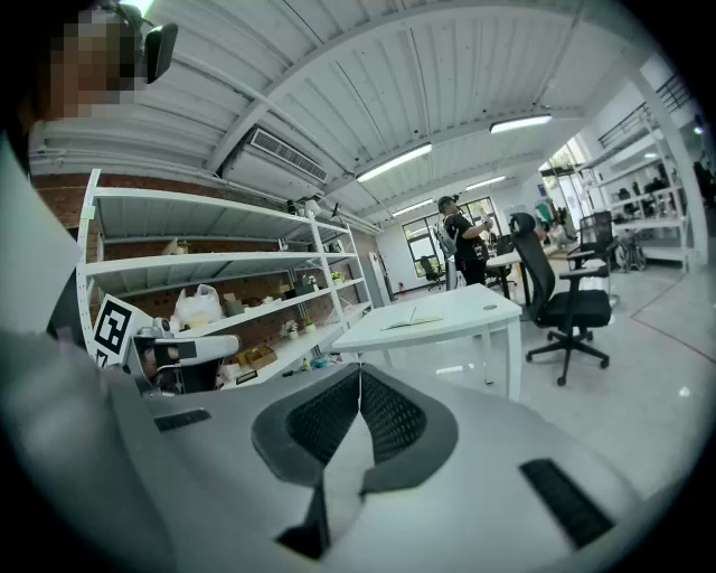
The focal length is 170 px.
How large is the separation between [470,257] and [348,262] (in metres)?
2.629

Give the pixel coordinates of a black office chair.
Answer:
(571, 301)

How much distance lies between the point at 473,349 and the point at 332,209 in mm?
3258

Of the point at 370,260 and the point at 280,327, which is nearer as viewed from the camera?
the point at 280,327

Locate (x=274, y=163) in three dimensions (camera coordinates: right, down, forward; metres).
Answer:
(-1.007, -1.395, 1.620)

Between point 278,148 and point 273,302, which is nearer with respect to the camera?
point 273,302

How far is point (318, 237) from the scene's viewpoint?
1.955 metres

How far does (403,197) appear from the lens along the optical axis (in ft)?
13.629

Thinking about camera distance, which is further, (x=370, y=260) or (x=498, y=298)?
(x=370, y=260)

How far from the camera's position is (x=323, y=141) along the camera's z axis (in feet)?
6.013

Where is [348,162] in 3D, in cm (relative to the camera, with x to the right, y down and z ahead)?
(-19.9, -196.6, 243.1)

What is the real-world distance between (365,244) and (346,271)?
1985 millimetres

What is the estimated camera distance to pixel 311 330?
182.3 cm

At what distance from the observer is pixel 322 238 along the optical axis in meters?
2.740

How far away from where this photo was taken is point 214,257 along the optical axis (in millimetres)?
883

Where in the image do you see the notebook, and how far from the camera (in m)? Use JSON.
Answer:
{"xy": [411, 320], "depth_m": 0.745}

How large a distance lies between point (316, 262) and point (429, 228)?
450.9 centimetres

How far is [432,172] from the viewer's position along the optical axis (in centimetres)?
330.3

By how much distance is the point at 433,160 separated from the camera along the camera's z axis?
2.796m
